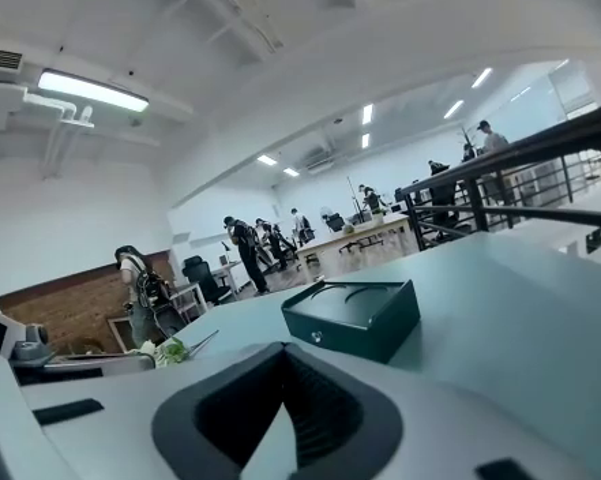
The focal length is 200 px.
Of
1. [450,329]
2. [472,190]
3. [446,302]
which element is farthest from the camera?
[472,190]

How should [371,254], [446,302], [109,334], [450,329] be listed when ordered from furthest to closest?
[371,254]
[109,334]
[446,302]
[450,329]

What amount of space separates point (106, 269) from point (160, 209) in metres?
1.379

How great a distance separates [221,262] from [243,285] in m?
0.764

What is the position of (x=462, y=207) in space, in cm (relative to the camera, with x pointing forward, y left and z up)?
(103.0, -93.7, 18.7)

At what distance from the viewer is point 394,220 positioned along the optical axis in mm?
1929

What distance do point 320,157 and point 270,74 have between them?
322.0 cm

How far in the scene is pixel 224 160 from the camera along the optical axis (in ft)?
8.973

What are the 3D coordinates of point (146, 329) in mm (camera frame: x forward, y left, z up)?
(1639, 1533, -899)

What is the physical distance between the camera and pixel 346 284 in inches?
17.66

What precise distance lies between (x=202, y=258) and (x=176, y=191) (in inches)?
54.72

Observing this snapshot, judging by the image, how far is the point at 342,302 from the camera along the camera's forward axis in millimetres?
372

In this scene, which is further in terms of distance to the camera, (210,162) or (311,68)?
(210,162)

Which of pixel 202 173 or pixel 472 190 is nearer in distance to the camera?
pixel 472 190

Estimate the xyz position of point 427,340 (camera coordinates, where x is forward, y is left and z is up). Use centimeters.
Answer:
(27.6, -19.9, -15.3)

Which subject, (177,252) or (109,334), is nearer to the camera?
(109,334)

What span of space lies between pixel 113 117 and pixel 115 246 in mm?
1788

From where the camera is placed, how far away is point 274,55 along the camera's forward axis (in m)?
2.288

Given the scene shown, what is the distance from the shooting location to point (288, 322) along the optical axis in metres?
0.434

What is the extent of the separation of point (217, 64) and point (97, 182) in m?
2.405

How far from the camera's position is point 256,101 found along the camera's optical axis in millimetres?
2491

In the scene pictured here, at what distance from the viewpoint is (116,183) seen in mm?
2465

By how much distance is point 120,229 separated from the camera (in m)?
2.381
